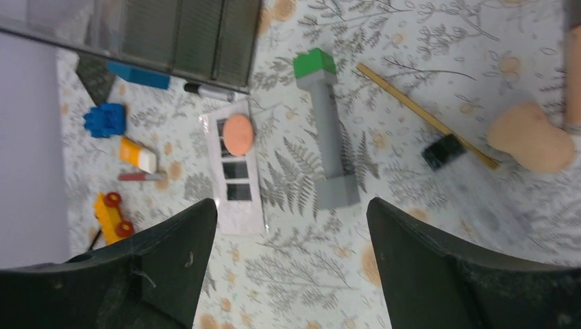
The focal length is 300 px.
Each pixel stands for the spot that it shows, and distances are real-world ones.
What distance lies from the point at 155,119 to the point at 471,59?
442mm

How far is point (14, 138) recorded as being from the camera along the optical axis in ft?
2.138

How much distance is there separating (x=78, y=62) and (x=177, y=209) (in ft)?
1.348

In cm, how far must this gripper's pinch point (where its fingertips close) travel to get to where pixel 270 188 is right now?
21.2

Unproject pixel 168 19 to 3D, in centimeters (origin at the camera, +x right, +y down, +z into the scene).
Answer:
(-11.4, -13.5, 26.6)

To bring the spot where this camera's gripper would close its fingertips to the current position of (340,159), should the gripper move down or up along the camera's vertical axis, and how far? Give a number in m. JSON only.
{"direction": "up", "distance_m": 0.027}

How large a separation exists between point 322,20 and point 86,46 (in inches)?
8.62

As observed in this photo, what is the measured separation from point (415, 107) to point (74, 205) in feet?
2.426

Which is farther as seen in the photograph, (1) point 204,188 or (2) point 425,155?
(1) point 204,188

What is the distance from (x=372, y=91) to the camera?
0.947 ft

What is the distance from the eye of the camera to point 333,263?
0.318 m

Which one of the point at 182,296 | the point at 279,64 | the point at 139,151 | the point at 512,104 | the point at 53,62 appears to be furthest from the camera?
the point at 53,62

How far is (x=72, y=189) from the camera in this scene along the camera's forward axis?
66.4 cm

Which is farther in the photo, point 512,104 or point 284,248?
point 284,248

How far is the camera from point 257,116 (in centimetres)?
36.7

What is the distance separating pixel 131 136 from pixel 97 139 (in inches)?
4.97

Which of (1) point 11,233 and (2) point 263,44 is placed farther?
(1) point 11,233

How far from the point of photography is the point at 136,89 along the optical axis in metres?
0.510

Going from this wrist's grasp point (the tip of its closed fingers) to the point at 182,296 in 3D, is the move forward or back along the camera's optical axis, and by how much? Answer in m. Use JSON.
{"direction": "back", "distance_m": 0.046}

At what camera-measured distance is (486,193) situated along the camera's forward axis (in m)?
0.214

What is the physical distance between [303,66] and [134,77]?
0.271 metres

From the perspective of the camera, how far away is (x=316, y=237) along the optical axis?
0.328 m

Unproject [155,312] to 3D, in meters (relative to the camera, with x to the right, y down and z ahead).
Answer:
(-0.039, 0.041, 0.084)

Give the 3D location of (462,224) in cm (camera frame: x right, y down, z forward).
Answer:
(14.4, 4.8, 25.0)

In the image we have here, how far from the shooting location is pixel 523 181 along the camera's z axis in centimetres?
22.7

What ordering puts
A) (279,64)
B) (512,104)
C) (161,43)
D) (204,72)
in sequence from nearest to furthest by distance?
(512,104) → (161,43) → (204,72) → (279,64)

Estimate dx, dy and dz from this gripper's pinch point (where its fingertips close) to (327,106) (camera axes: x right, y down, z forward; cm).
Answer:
(3.5, -8.0, 14.7)
